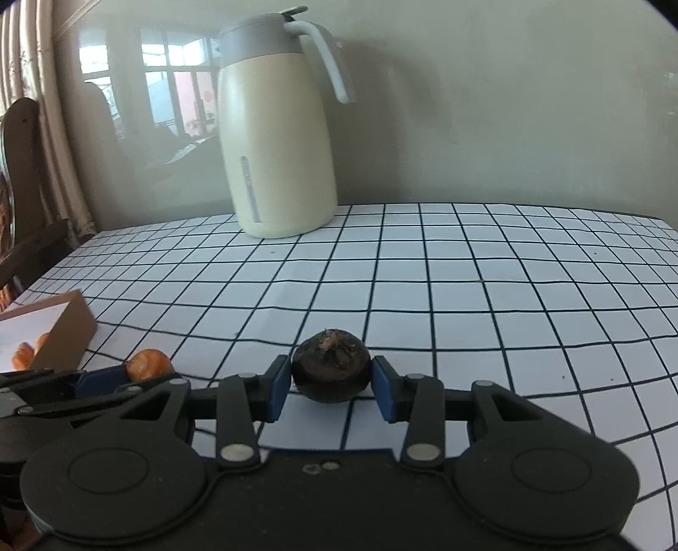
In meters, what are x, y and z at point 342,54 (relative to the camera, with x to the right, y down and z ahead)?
(0.014, -0.319, 0.348)

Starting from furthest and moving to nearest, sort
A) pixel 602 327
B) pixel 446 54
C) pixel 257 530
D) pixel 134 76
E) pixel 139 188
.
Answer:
pixel 139 188, pixel 134 76, pixel 446 54, pixel 602 327, pixel 257 530

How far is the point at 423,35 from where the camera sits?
1.013 feet

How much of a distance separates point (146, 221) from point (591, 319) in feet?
2.34

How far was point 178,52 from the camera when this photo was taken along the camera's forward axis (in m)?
0.37

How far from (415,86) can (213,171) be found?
34.6 cm

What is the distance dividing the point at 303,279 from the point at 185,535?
0.840 ft

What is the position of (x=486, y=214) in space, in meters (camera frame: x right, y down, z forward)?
(0.196, -0.093, 0.361)

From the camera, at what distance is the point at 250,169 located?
0.32 metres

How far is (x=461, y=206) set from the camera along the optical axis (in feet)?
1.28

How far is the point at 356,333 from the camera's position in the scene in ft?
0.71

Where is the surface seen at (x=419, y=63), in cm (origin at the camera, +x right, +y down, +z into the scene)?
(11.7, -30.0, 33.5)

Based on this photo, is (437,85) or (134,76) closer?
(437,85)

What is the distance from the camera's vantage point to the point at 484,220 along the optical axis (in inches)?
13.66

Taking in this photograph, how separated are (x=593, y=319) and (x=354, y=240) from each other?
250 mm

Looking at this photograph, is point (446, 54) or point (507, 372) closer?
point (507, 372)

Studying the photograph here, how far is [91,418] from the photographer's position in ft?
0.29

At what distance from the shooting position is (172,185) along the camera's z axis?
50.9 cm

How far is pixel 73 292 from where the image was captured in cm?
23.1

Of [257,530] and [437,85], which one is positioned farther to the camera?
[437,85]

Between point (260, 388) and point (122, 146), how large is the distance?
2.081 ft

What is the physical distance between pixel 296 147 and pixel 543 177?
35.5 cm

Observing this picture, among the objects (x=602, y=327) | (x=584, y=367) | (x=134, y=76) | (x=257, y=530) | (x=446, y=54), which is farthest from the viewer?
(x=134, y=76)
